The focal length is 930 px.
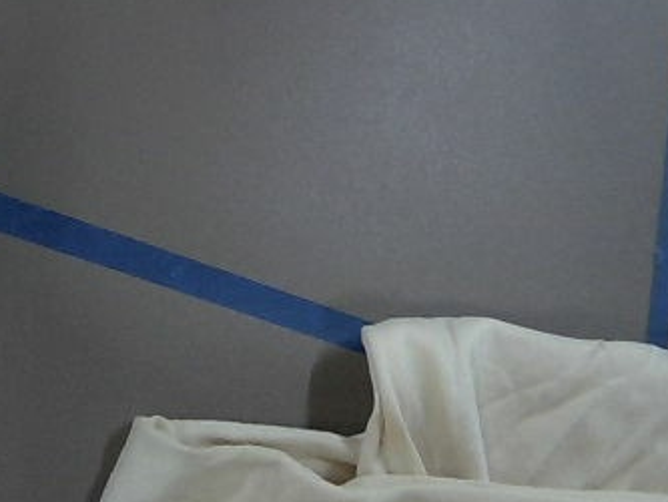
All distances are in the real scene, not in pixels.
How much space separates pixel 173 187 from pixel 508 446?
12.5 cm

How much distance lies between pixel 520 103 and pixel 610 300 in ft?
0.241

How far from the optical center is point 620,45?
0.345m

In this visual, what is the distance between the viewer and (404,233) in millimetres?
295

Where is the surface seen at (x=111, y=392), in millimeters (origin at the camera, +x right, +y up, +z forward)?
(-60, -38, 250)

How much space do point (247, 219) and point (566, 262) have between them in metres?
0.113

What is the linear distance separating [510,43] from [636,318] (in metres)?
0.104

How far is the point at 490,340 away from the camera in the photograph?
29.0 centimetres

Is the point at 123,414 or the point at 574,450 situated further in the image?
the point at 574,450

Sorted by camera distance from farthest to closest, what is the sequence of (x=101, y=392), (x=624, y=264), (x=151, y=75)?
(x=624, y=264) → (x=151, y=75) → (x=101, y=392)

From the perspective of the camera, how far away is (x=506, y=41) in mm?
324

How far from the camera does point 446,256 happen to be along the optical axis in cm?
29.9

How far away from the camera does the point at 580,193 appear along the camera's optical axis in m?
0.325

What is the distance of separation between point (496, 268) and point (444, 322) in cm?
3.1

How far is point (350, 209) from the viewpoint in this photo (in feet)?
0.947

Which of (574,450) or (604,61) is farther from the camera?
(604,61)

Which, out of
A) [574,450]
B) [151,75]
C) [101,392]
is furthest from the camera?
[574,450]

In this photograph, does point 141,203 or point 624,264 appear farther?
point 624,264

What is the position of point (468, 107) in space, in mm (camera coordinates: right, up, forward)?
(45, 48, 313)

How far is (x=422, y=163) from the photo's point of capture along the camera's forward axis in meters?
0.302

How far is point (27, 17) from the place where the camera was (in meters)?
0.259

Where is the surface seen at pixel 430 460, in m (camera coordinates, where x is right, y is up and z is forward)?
(0.028, -0.060, 0.275)

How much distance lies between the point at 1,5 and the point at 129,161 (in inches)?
2.23
